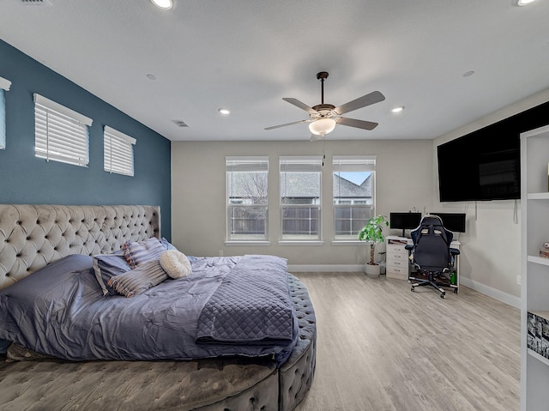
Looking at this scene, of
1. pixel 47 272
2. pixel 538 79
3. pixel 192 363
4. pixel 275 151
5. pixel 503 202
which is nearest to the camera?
pixel 192 363

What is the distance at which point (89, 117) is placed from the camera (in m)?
2.70

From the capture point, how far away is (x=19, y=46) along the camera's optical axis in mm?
1936

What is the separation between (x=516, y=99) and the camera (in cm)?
296

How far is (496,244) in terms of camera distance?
137 inches

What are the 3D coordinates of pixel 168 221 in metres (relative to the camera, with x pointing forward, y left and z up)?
(4.62, 2.08, -0.32)

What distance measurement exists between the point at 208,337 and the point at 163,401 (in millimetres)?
360

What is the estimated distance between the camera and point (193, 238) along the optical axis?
187 inches

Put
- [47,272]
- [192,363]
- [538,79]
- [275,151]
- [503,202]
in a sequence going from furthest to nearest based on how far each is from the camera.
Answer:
[275,151]
[503,202]
[538,79]
[47,272]
[192,363]

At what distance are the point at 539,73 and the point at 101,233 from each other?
4.93 metres

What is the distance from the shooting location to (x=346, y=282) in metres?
4.12

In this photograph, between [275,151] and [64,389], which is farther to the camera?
[275,151]

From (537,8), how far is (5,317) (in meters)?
4.14

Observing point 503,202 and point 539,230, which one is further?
point 503,202

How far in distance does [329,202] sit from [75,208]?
12.9 ft

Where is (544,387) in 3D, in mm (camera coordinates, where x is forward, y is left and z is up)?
(1204, -1381, -931)

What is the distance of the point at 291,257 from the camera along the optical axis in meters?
4.75

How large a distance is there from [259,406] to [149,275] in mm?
1434

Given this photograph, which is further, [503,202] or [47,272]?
[503,202]

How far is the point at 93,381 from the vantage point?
4.48 feet

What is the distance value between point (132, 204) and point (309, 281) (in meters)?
3.12

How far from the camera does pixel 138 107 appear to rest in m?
3.14

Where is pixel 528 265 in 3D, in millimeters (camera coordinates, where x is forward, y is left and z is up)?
(1216, -1314, -310)
